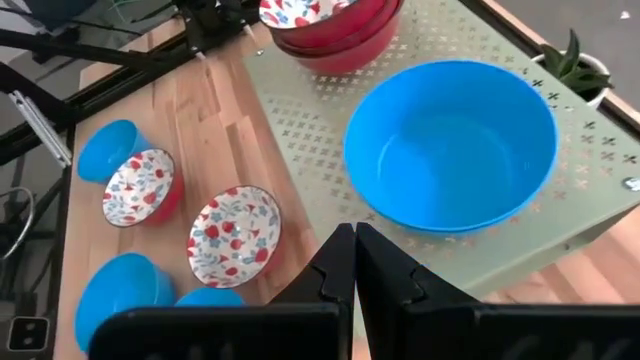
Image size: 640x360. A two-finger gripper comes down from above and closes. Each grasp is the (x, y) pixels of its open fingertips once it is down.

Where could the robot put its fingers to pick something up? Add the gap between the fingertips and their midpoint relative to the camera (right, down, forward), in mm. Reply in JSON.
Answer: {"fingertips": [[152, 207], [173, 233]], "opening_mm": 66, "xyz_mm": [-228, 53, 448]}

